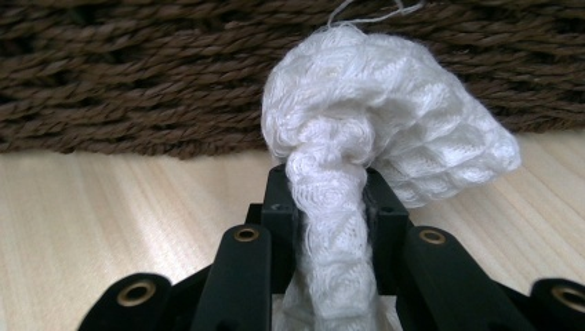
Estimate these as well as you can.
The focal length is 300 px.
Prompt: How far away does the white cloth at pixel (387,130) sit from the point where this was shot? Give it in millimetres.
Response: ~74 mm

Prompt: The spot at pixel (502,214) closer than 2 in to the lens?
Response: no

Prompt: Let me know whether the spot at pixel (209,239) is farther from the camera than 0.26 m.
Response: no

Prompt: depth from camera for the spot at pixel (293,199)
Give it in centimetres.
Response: ~7.2 cm

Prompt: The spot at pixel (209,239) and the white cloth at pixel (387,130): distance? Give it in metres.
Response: ~0.081 m

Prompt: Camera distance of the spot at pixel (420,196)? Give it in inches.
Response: ~3.5 in

